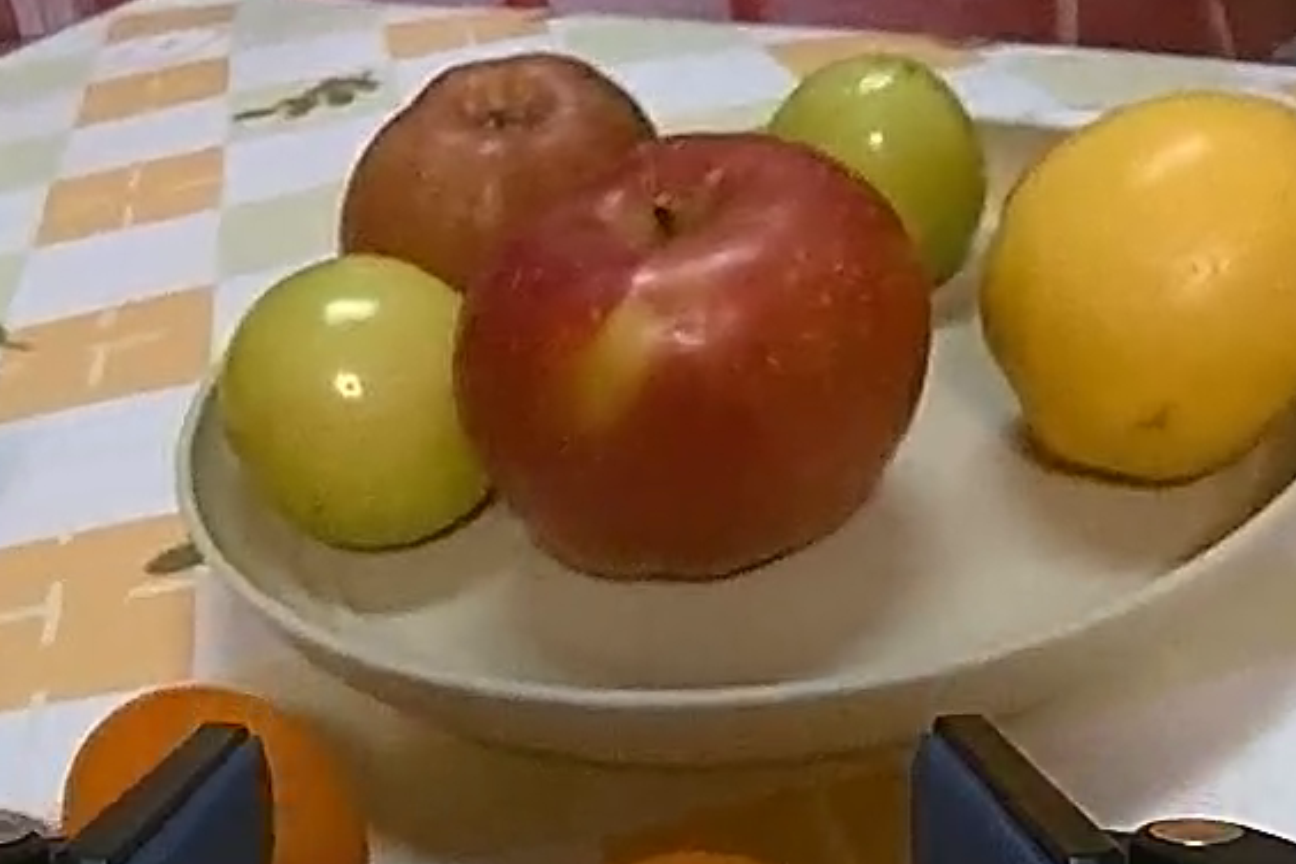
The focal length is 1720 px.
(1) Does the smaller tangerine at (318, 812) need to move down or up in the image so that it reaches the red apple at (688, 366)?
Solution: up
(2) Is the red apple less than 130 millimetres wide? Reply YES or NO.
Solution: YES
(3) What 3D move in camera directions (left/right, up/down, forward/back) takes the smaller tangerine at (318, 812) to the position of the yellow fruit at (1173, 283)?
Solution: 114 millimetres right, then 63 millimetres up, then 41 millimetres forward
